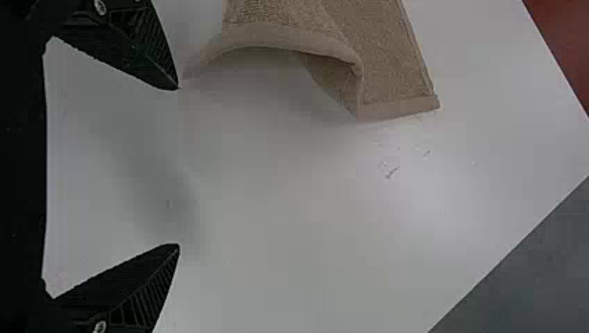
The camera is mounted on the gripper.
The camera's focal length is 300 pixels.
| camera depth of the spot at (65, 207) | 21 cm |
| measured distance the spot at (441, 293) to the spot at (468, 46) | 28 cm |
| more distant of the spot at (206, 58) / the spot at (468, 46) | the spot at (468, 46) |
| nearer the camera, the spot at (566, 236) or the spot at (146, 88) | the spot at (146, 88) |
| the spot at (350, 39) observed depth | 30 cm |
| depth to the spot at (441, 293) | 28 cm |
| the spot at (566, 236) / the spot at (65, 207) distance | 204 cm |
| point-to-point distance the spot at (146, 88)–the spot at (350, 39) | 19 cm |
